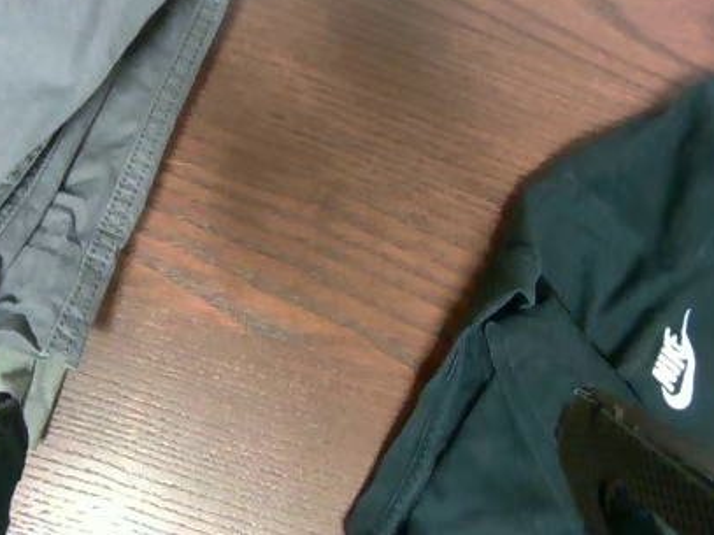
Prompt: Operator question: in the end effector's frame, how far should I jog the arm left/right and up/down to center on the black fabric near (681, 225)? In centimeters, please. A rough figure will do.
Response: You'd move 20 cm right and 6 cm down.

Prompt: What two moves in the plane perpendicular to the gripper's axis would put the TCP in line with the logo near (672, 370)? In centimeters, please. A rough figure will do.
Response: Go 19 cm right and 12 cm down.

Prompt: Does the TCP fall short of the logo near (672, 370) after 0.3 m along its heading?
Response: no

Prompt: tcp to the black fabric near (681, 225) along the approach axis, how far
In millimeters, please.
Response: 195 mm from the fingertips.

